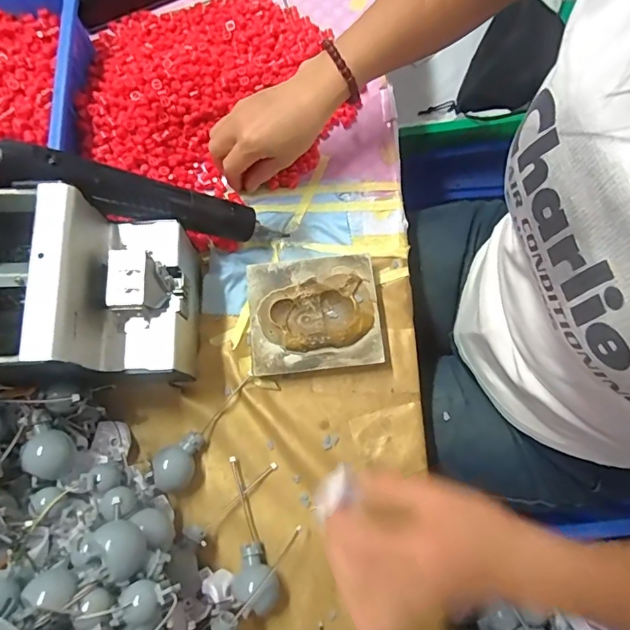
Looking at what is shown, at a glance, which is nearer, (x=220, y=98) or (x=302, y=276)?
(x=302, y=276)

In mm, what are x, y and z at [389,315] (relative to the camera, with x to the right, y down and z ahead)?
(72, 1, 446)

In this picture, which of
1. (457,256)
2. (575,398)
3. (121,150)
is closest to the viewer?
(575,398)

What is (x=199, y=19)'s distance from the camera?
51.2 cm

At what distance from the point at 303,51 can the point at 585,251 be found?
15.30 inches

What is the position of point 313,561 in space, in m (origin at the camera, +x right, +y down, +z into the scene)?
(-0.001, 0.208, 0.392)

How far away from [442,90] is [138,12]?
55.0 cm

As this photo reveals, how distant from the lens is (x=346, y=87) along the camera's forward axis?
404 millimetres

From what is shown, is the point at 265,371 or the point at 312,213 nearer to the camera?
the point at 265,371

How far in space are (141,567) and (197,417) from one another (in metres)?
0.13

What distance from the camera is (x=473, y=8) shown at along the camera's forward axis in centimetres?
39.2

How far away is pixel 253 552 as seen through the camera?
1.243 feet

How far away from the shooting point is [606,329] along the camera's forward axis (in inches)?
9.27

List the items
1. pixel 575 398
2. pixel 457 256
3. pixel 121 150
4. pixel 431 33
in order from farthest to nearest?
pixel 457 256
pixel 121 150
pixel 431 33
pixel 575 398

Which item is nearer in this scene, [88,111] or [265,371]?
[265,371]

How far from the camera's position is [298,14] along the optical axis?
0.52 metres

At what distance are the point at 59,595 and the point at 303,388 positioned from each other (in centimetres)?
22.9

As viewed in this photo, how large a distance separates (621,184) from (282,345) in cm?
27.1

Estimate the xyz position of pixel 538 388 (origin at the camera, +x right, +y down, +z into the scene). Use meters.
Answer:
(0.190, 0.062, 0.393)

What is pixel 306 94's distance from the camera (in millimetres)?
402

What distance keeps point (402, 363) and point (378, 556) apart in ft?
0.67

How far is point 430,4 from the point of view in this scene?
38.9 cm

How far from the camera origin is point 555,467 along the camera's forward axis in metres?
0.46
